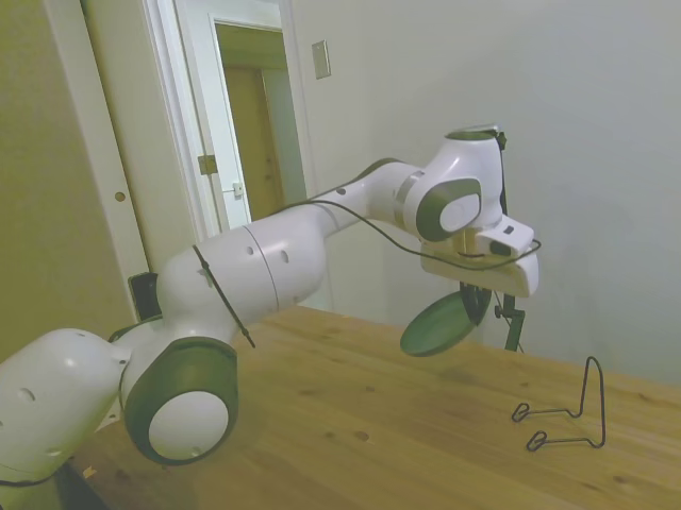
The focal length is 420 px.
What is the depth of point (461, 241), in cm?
63.7
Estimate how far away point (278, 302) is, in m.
0.460
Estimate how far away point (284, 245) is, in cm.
44.6
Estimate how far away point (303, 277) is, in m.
0.458
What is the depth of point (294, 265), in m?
0.448
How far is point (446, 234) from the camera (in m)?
0.557
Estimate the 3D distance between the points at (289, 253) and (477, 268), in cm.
35.9
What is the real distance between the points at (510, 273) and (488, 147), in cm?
19.9
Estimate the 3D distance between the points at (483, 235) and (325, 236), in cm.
23.4
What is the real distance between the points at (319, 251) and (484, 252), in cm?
28.5
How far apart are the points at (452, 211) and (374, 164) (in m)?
0.158
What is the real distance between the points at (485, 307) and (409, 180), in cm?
30.1
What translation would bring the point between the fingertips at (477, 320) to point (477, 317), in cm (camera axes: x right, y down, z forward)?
-0.6, -0.8, -1.8
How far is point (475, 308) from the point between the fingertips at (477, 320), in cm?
2.9
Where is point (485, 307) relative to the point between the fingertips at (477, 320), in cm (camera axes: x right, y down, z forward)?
0.7, -2.6, -2.5
